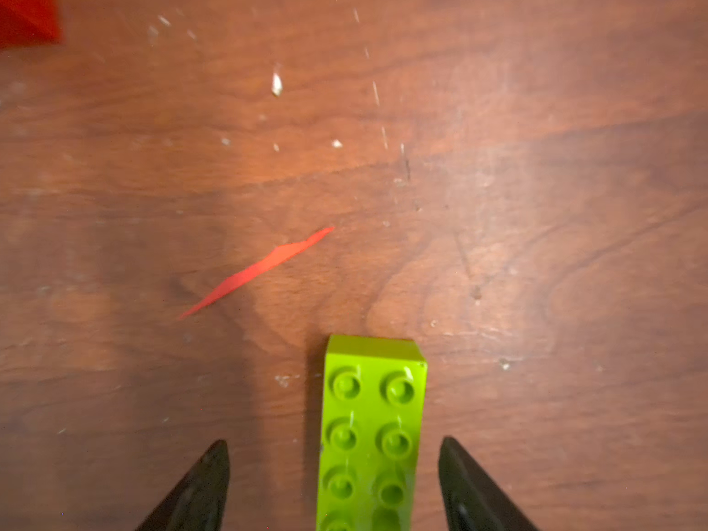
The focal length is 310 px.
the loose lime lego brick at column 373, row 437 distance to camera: 4 in.
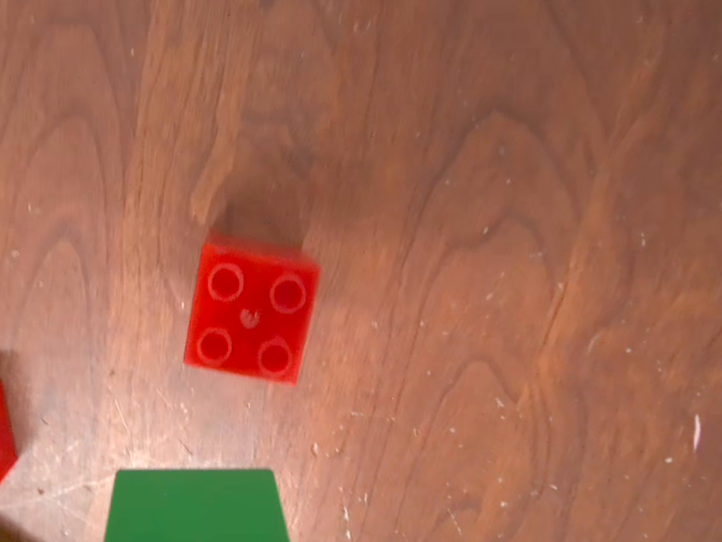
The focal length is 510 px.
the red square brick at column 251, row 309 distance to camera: 5 in.
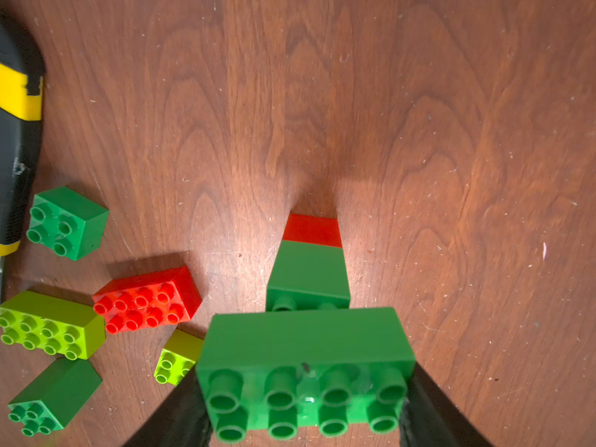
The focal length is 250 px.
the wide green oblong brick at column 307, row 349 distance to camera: 3 in.
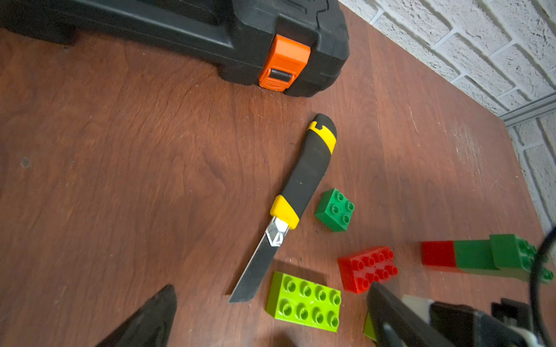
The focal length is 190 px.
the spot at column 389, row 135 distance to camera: 13 in.
